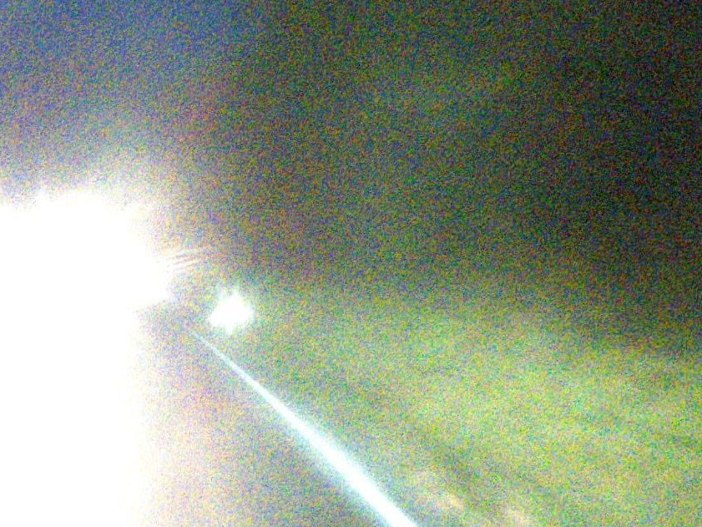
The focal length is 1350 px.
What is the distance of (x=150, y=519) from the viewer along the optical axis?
27.1ft

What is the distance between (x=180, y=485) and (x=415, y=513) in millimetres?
1850

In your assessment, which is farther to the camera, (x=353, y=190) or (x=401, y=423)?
(x=353, y=190)

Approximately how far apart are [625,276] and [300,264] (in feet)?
83.2

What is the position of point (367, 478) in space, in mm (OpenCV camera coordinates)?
(119, 1557, 10302)

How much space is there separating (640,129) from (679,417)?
760 cm

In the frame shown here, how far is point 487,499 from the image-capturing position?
9576mm

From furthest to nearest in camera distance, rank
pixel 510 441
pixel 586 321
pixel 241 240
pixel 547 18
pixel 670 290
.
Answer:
pixel 241 240, pixel 547 18, pixel 586 321, pixel 670 290, pixel 510 441

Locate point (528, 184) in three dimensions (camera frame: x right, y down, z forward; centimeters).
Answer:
(266, -115, 2095)

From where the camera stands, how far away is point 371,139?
116 ft

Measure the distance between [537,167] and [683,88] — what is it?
354cm

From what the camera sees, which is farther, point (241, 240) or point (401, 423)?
point (241, 240)

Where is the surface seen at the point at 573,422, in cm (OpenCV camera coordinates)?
(187, 128, 1170)

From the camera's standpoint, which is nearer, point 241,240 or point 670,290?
point 670,290

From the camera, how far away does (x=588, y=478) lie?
9779mm

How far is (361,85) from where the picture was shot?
30.7 m

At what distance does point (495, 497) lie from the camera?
31.9ft

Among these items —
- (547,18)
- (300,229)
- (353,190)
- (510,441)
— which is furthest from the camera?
(300,229)

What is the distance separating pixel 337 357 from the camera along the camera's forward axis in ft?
74.6

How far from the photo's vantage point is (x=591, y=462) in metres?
10.3

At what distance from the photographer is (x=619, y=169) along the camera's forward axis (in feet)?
58.2

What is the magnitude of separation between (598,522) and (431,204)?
18.4m

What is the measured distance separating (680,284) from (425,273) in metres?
11.7
